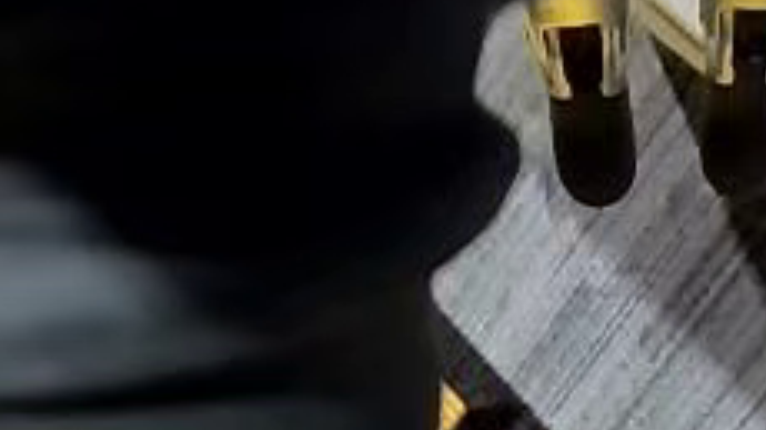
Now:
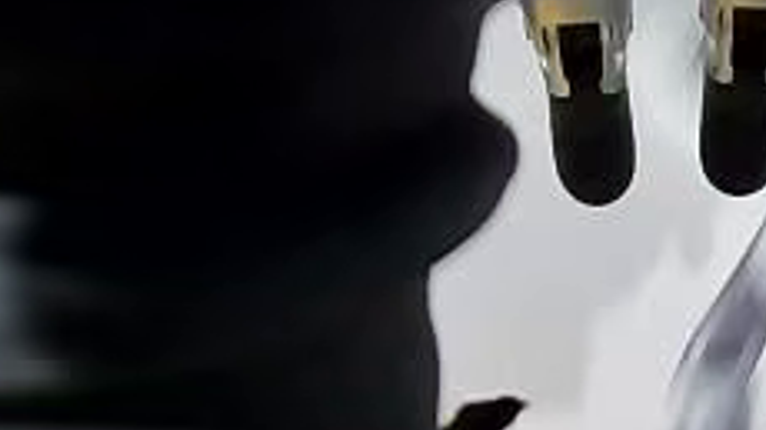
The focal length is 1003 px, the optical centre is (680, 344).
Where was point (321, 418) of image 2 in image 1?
on the gripper
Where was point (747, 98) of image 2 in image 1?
on the gripper
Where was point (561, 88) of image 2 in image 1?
on the gripper
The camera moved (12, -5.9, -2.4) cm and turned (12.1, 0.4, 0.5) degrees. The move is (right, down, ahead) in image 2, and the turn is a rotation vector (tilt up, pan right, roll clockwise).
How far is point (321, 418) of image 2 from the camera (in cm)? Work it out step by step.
In image 1: it moves with the camera, so can't triangulate
Estimated depth ≈ 6.7 cm
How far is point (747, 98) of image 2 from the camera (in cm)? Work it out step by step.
In image 1: it moves with the camera, so can't triangulate
Estimated depth ≈ 16.2 cm
